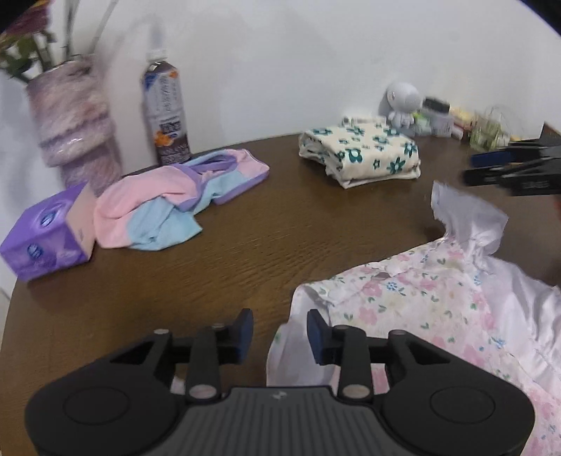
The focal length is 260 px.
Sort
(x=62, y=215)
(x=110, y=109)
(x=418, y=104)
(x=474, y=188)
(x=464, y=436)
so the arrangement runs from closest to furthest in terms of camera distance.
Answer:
(x=464, y=436), (x=62, y=215), (x=110, y=109), (x=474, y=188), (x=418, y=104)

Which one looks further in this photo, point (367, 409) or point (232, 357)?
point (232, 357)

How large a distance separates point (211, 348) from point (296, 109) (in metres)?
0.527

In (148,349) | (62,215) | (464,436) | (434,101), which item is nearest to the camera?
(464,436)

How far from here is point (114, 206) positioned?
28.3cm

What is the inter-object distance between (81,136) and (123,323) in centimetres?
26.9

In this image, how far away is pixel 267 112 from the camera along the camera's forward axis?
0.469 metres

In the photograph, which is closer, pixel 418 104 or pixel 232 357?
pixel 232 357

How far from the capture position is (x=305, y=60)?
0.411m

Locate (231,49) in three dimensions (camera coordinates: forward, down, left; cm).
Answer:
(35.3, -36.5, 8.7)

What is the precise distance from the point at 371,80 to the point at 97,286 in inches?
25.79

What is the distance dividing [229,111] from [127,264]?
13.63 inches

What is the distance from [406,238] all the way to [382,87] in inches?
17.98

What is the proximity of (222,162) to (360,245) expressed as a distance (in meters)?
0.242

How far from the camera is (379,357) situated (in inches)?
3.60

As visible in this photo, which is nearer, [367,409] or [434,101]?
[367,409]

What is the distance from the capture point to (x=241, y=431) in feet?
0.149

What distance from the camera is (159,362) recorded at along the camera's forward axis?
7.2cm

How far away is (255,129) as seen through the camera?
1.598 ft

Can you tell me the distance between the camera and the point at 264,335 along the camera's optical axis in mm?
203

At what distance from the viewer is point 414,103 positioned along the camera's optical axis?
19.00 inches

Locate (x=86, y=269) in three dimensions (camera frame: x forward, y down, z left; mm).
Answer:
(249, 18, 232)

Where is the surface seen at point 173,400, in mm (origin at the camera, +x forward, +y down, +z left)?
(53, 36, 26)
